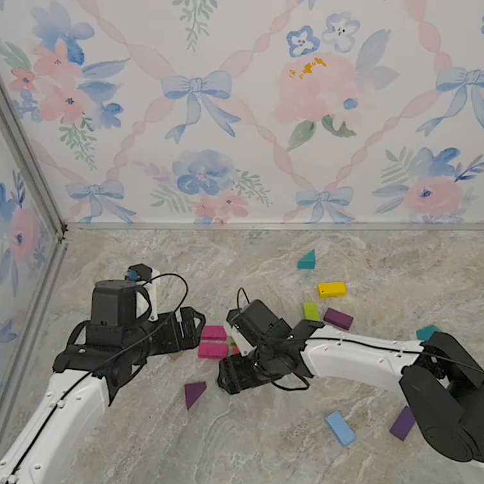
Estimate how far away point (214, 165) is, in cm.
112.8
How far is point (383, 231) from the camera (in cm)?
123.3
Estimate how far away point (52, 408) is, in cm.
51.7
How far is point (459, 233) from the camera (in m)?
1.23
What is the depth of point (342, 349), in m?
0.66
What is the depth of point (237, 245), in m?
1.20
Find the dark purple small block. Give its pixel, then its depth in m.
(343, 320), 1.058 m
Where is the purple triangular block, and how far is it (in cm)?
(192, 390), 94.2 cm
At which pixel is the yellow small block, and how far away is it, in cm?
(326, 291), 109.8 cm
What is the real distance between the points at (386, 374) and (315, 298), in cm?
52.0
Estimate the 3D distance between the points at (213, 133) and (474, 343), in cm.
72.5
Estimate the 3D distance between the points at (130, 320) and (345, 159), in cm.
67.5
